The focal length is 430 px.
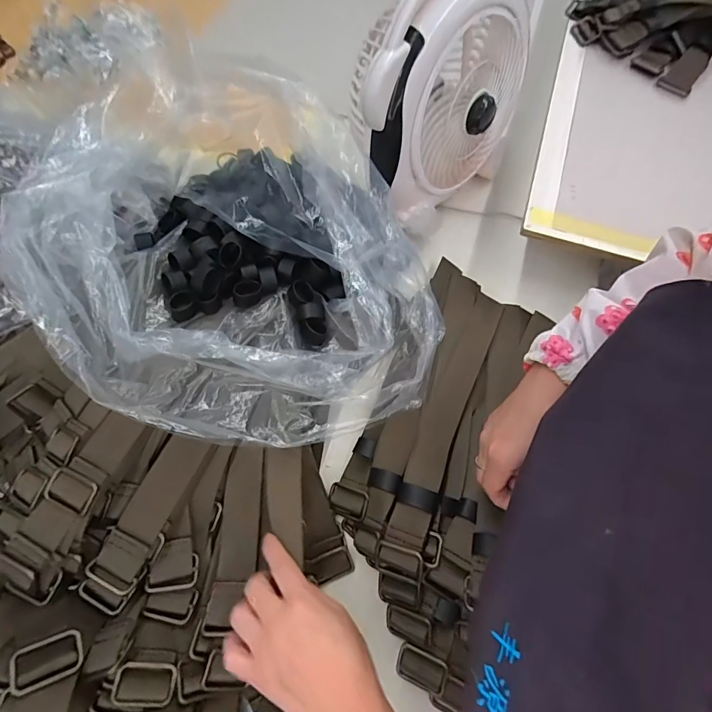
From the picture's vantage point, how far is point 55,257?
38.3cm

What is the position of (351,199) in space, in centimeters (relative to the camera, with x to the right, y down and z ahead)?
(-0.5, -17.1, 46.2)

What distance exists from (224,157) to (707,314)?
586 millimetres

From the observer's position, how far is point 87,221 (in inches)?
15.40

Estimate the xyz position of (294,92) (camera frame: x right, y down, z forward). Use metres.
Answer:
(-0.064, -0.276, 0.440)

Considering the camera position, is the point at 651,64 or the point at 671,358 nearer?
the point at 671,358

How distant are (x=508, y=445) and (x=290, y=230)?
1.179ft

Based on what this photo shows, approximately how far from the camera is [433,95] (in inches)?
16.97

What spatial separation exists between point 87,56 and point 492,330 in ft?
2.499

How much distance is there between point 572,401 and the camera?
0.252 metres

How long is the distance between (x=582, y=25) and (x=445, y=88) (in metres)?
0.378

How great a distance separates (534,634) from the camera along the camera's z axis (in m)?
0.203

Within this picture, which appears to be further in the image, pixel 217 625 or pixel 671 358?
pixel 217 625

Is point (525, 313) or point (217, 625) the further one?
point (525, 313)

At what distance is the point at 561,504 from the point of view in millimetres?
215

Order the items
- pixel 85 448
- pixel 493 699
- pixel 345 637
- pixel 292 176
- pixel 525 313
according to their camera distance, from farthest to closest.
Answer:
pixel 525 313 > pixel 292 176 > pixel 85 448 > pixel 345 637 > pixel 493 699

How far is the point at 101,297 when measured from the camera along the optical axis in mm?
373

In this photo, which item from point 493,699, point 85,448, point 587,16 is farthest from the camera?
point 587,16

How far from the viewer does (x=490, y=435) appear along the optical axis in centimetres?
35.3

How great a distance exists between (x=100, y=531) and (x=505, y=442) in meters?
0.363

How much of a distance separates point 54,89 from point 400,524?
2.564ft

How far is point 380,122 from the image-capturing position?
0.417m

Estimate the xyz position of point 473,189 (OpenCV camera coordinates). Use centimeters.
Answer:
(16.8, -23.9, 60.8)
